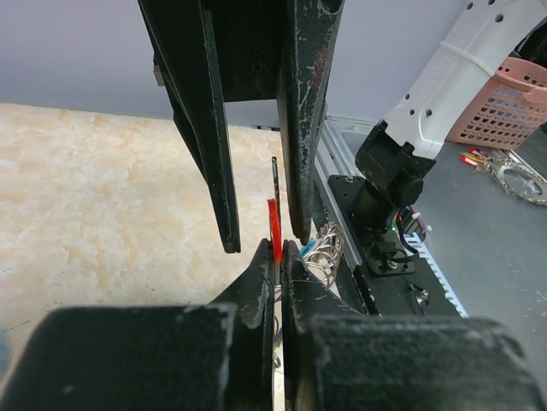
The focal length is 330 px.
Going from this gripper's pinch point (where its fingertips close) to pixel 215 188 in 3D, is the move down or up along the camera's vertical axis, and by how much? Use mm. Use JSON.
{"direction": "up", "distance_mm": 25}

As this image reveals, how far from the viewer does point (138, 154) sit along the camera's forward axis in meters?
0.50

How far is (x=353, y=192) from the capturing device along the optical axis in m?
0.55

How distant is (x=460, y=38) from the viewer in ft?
1.10

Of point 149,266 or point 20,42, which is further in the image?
point 20,42

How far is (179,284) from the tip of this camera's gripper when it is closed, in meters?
0.25

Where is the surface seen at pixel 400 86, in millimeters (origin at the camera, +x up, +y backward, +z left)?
(258, -714, -264)

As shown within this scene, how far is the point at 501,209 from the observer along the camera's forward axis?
2.070ft

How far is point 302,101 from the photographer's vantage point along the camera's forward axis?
0.11 metres

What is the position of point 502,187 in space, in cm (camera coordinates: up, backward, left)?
(4.0, -69.4, -47.1)

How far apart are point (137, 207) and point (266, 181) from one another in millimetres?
195

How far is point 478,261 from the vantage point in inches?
20.07

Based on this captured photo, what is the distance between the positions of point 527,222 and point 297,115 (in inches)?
27.37

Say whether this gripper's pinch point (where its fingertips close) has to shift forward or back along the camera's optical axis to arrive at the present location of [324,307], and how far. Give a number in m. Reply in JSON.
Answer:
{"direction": "back", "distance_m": 0.069}

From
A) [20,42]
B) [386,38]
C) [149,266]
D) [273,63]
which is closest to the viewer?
[273,63]

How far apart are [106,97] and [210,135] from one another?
1.972 ft

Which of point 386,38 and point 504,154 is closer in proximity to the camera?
point 386,38

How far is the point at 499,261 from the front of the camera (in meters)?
0.52

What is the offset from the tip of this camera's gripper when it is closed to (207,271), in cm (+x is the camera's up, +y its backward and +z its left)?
(-5.6, -23.7, 8.3)

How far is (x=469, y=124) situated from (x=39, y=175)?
81.5cm

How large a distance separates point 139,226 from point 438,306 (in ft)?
1.27

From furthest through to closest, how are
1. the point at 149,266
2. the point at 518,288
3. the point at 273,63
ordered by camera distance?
the point at 518,288 → the point at 149,266 → the point at 273,63

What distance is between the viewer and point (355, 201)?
0.49 meters

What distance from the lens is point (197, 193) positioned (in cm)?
47.3

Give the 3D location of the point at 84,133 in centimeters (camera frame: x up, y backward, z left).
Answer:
(11.1, -50.5, 29.6)

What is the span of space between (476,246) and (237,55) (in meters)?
0.54
